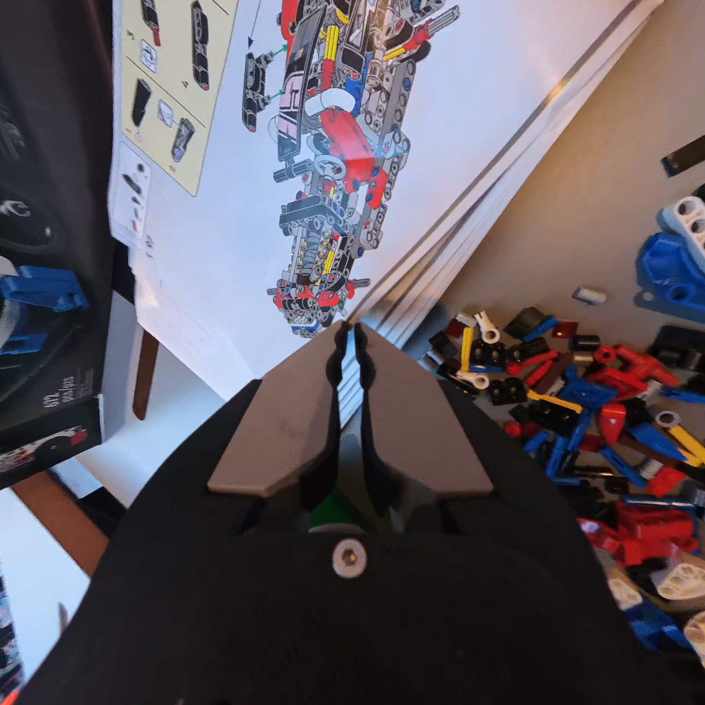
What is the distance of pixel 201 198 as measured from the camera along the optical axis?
176 millimetres

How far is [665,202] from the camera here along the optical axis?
114 millimetres

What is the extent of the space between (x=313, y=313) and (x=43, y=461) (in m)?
0.330

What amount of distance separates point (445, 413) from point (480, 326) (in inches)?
3.13

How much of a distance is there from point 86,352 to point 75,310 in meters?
0.049

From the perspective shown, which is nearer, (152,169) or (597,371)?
(597,371)

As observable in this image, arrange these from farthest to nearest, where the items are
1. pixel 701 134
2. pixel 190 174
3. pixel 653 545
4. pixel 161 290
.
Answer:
pixel 161 290 → pixel 190 174 → pixel 653 545 → pixel 701 134

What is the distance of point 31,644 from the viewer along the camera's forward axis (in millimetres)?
568

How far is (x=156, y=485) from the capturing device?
65 mm

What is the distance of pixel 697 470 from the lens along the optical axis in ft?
0.423

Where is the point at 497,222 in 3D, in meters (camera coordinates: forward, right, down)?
(0.136, 0.067, -0.060)

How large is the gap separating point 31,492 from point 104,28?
452 millimetres

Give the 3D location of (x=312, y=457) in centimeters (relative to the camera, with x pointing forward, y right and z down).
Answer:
(7.1, -1.0, 2.5)

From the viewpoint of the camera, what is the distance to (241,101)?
0.144 meters

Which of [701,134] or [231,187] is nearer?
[701,134]

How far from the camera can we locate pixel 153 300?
23.5 cm

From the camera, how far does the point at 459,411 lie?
0.084 metres

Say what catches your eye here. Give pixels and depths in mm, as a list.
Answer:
- open instruction booklet [213, 252]: 189 mm
- white beam [691, 223]: 111 mm
